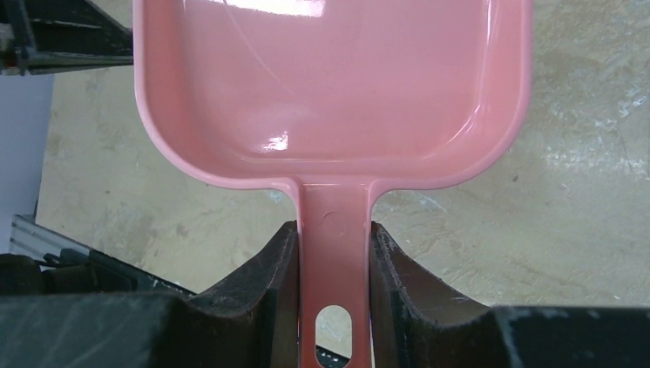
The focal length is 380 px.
Q1. Which object has the greater depth, point 545,30 or point 99,330?
Options: point 99,330 | point 545,30
A1. point 545,30

Q2. Estimate depth: point 361,216.
Options: 3 inches | 5 inches
A2. 5 inches

Q3. Tell me the distance from the viewpoint to point 577,261.
Options: 6 inches | 11 inches | 3 inches | 20 inches
A3. 11 inches

Q4. distance point 99,330 and point 125,4
Options: 48 inches | 28 inches
A4. 28 inches

Q5. Between point 347,269 and point 577,261, what's the distance?
Options: 3 inches | 6 inches | 9 inches | 4 inches
A5. 9 inches

